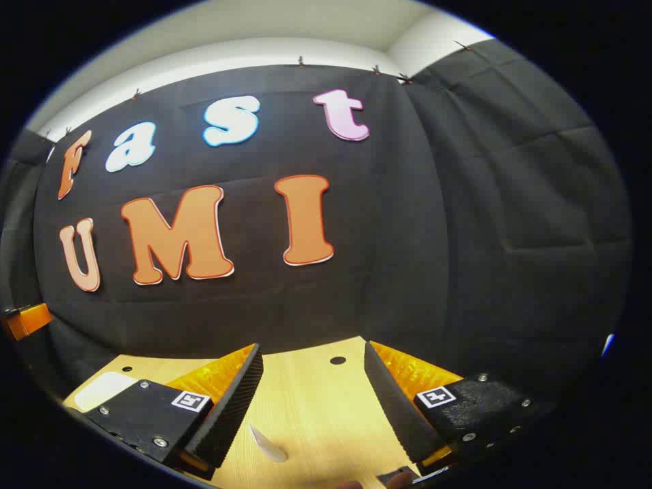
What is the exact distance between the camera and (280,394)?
44.7cm

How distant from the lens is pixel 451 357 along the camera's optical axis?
26.86 inches

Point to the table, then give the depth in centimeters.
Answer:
[312,407], 38.7 centimeters

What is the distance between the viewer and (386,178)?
76.8 cm

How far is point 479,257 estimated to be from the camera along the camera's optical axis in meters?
0.615

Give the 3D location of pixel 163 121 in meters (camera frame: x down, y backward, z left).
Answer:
(-0.490, -0.472, 0.538)

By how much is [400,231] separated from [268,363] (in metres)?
0.697

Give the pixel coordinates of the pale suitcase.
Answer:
(102, 390)

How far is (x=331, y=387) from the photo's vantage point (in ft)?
1.540

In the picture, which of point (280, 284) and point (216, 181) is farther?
point (280, 284)

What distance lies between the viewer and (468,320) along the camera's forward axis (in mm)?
645

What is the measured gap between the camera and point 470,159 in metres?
0.597

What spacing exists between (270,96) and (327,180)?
1.374 ft

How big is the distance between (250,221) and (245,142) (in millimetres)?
290

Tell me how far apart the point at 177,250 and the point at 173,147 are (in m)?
0.379

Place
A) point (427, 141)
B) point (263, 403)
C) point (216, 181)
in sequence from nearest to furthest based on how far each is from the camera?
point (263, 403), point (216, 181), point (427, 141)

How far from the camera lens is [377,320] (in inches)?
30.85

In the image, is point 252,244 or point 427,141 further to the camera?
point 427,141

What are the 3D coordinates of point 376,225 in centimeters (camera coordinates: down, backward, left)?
(-7.6, -76.6, -18.2)
